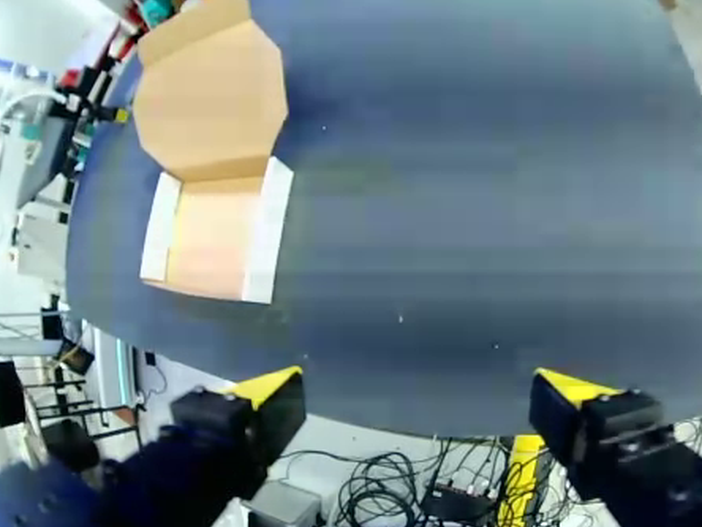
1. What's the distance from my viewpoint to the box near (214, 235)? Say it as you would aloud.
thirty-eight centimetres
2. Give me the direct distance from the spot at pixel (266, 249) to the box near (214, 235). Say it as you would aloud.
ten centimetres
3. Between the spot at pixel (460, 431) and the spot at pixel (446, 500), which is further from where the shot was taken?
the spot at pixel (446, 500)
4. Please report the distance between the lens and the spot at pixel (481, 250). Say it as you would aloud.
twenty-seven centimetres
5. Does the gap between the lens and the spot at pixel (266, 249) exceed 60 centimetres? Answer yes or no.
no
